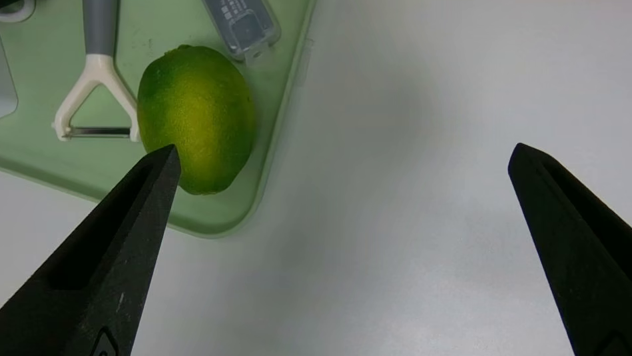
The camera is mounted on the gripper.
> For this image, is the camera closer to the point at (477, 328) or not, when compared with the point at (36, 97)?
yes
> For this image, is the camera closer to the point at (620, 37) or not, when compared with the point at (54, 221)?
yes
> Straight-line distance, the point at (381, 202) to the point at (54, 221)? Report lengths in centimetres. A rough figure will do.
23
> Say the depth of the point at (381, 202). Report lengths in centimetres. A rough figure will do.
27
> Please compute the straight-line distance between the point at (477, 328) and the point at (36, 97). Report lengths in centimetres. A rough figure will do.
34
